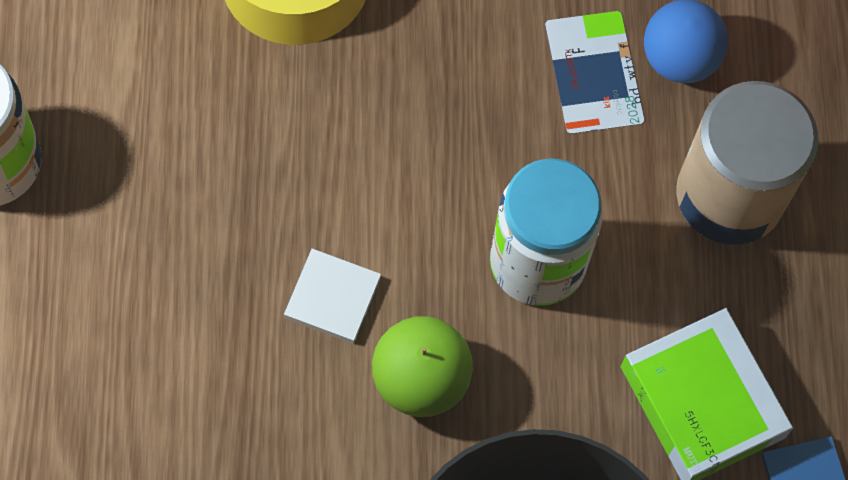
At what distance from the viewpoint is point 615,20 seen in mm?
1399

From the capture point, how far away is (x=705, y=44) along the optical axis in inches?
52.70

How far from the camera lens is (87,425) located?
4.235 feet

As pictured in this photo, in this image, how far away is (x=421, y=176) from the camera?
53.39 inches

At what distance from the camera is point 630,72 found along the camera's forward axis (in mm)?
1386

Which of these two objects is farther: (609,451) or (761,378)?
(761,378)

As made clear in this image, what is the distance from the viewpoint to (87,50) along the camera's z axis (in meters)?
1.379

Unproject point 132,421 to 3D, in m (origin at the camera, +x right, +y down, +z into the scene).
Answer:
(-0.188, 0.117, 1.293)

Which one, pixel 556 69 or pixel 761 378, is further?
pixel 556 69

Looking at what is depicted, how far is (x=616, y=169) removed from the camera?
136.2cm

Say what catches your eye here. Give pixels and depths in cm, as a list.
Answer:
- card [594, 72]: 138.5 cm
- box [706, 396]: 128.0 cm

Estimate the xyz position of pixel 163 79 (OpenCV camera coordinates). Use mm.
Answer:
(-178, -110, 1374)

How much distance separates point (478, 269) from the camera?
4.380 ft

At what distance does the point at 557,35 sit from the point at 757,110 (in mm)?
187

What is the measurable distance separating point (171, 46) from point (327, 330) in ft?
0.767

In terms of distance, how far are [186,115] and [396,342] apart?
23.3cm

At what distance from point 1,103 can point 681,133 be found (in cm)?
45.6
